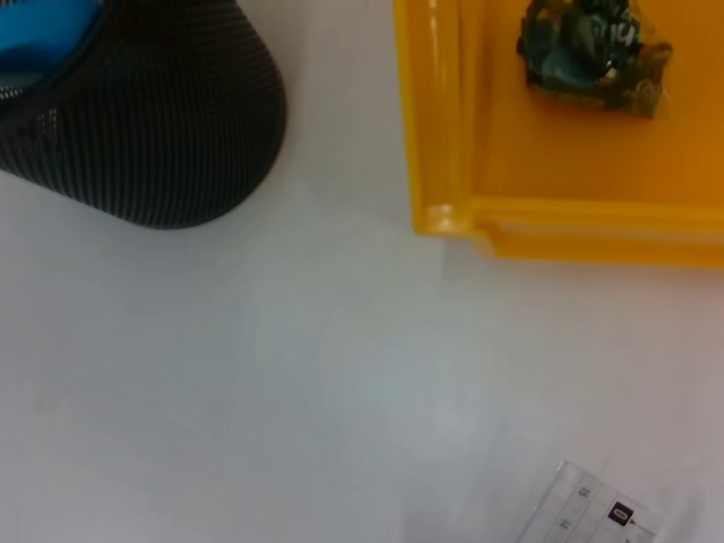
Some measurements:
How far is it from the surface at [540, 502] over to the surface at [444, 170], in cm? A rough figure will do. Just the number.
Answer: 11
distance camera the surface at [115, 453]
In cm, please. A rough figure will do. Just the number.
Answer: 23
how far apart the surface at [238, 307] and the surface at [115, 453]
In cm, please. A rough figure will do. Just the number.
Answer: 6
Camera-to-surface at [238, 307] range, in cm? A rough figure will do. Just the number.
Answer: 23
what depth is the surface at [162, 362] at
In cm, please. A rough figure will do. Just the number.
Answer: 23
So how much further back is the surface at [291, 500] than the surface at [444, 170], then, in cm? A rough figure will do. Just the number.
Answer: 7
I want to know how far the surface at [162, 362] is from the surface at [291, 500]. In cm, please. A rough figure will do. Just the number.
Answer: 6
